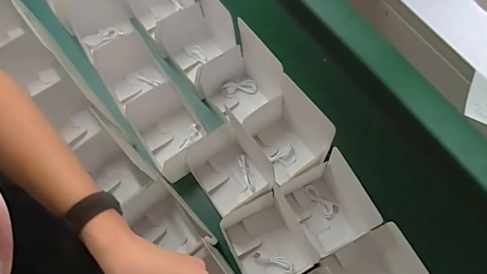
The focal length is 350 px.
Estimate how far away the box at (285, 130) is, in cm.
69.1
